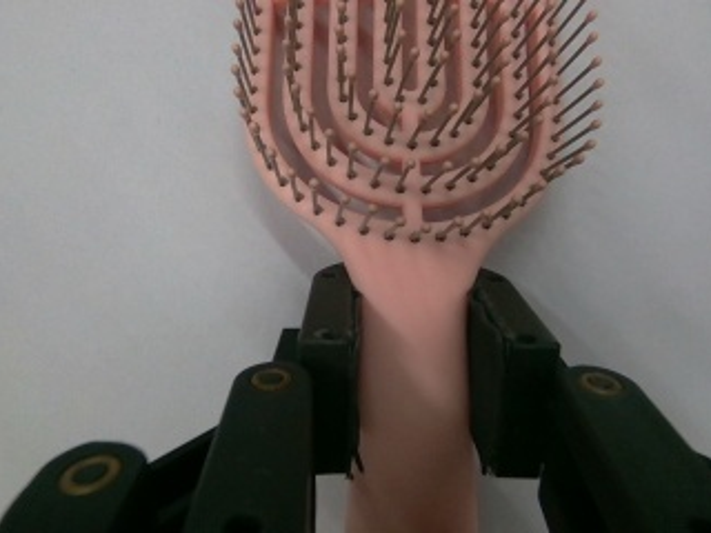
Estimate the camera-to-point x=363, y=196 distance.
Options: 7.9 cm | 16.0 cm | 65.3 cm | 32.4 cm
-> 7.9 cm
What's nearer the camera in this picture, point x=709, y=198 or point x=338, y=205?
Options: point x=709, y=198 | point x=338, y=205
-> point x=338, y=205
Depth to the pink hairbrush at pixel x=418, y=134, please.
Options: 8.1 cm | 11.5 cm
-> 8.1 cm
